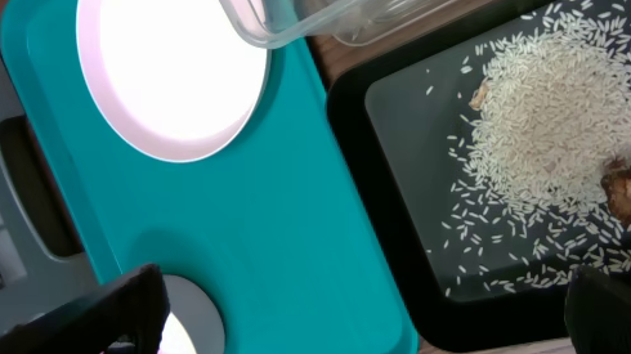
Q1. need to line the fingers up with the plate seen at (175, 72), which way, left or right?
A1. Left.

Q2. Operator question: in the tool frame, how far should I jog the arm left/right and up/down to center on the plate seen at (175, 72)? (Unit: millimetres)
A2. The alignment correction needed for the plate seen at (175, 72) in the end effector's frame is 155 mm to the left and 25 mm down.

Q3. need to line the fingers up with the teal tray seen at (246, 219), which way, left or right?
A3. Left.

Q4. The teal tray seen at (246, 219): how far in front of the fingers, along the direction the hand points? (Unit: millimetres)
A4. That'd be 212 mm.

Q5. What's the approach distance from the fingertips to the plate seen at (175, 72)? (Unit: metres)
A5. Approximately 0.256 m.

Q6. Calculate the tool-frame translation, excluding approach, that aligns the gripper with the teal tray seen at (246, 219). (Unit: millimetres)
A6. Move 99 mm to the left and 137 mm down.

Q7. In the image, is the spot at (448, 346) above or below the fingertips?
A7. The spot at (448, 346) appears below the fingertips in the image.

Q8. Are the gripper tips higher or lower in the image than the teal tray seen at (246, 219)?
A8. In the image, the gripper tips appear lower than the teal tray seen at (246, 219).

